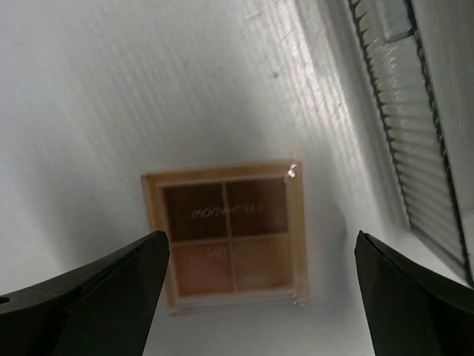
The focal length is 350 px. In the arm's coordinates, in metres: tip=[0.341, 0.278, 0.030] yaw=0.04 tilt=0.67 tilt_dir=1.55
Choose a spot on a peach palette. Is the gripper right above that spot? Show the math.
Peach palette: pixel (229, 237)
Going straight down, the gripper lands at: (260, 236)
Offset right in the picture ≈ -0.013 m
Offset up in the picture ≈ 0.000 m
Picture right, in the arm's axes = (cos(yaw), sin(yaw)) = (cos(0.04), sin(0.04)) = (0.999, 0.040)
Picture up, in the arm's axes = (-sin(yaw), cos(yaw)) = (-0.040, 0.999)
Move = offset right · picture right + offset up · picture up = -0.013 · (0.999, 0.040) + 0.000 · (-0.040, 0.999) = (-0.013, -0.001) m
Target = tip + move = (0.341, 0.278) + (-0.013, -0.001) = (0.328, 0.277) m
Length of the move = √((-0.013)² + (-0.001)²) = 0.013 m
Lined up (within 0.02 m)? 0.013 < 0.02, so yes
